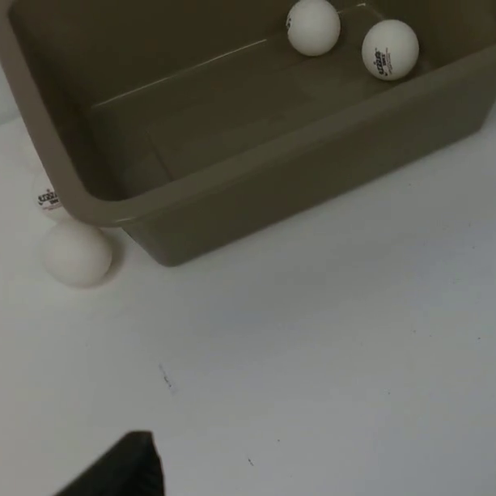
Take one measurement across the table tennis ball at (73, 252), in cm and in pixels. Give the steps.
True size ≈ 4.2 cm
Opposite edges: (43, 239), (110, 269)
Size in pixels = √((110 - 43)² + (269 - 239)²) = 73 px
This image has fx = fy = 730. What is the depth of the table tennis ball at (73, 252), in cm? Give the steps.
Distance = focal length × true size / size in pixels = 730 × 4.2 / 73 = 42.0 cm
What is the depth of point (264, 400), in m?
0.412
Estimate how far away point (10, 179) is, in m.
0.514
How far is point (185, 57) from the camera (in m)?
0.535
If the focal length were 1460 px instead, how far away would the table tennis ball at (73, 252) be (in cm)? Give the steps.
Distance = focal length × true size / size in pixels = 1460 × 4.2 / 73 = 84.0 cm
